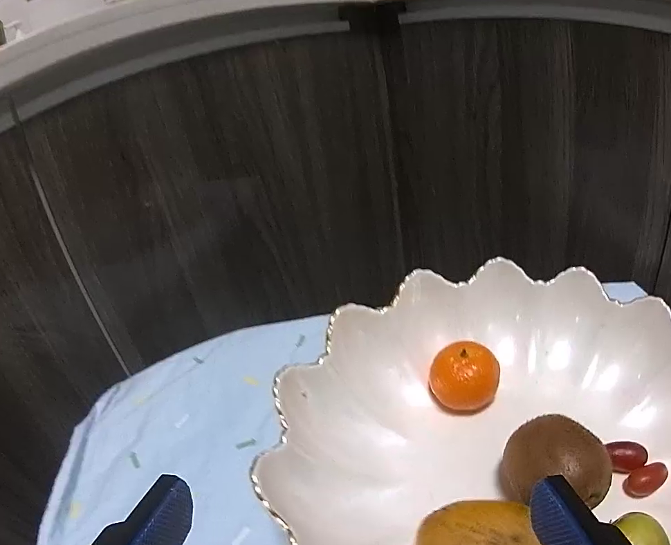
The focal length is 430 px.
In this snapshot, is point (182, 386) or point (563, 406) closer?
point (563, 406)

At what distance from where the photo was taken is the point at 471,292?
0.291 metres

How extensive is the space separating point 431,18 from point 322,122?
0.190m

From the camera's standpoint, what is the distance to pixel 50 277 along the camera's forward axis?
0.349m

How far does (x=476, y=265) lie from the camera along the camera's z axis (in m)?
0.564

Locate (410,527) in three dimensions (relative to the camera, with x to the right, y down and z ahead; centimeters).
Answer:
(4.0, 13.5, 19.5)

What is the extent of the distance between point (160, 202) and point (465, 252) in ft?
1.295

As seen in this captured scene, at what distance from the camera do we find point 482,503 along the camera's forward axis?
0.170 metres

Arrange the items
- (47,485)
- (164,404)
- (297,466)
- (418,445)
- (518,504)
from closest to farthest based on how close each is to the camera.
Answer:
(518,504)
(297,466)
(418,445)
(164,404)
(47,485)

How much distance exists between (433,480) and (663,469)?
0.144 meters

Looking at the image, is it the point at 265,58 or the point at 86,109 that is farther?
the point at 265,58

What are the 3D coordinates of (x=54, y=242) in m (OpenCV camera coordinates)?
(-0.268, -0.042, 0.344)

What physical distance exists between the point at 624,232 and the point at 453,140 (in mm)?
235

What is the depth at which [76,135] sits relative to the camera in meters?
0.332

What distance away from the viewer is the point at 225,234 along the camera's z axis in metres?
0.470

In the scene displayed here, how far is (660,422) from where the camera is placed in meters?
0.202

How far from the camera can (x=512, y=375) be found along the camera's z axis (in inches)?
10.75
